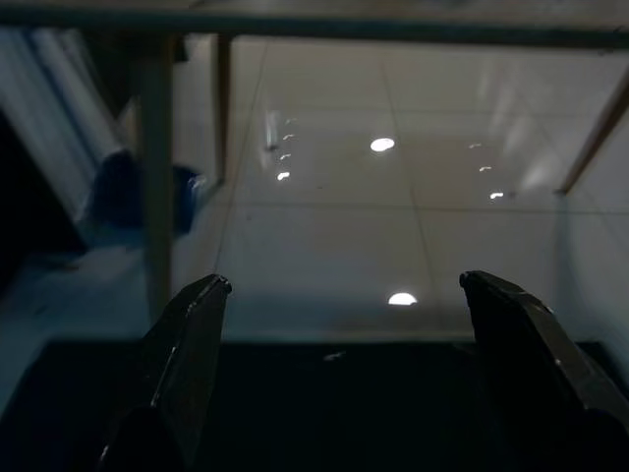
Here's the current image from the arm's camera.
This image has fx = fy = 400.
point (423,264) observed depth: 106.1 cm
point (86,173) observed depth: 104.0 cm
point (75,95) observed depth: 96.6 cm
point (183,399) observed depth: 7.3 cm
